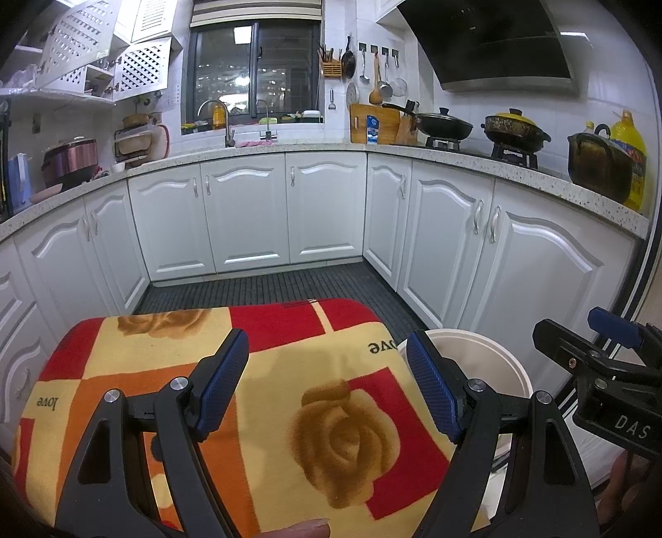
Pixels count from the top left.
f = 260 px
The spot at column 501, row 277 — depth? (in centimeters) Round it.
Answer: 61
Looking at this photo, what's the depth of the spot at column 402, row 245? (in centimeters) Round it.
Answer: 115
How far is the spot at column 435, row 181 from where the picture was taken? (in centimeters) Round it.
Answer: 83
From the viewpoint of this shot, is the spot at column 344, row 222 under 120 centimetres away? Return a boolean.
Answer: false
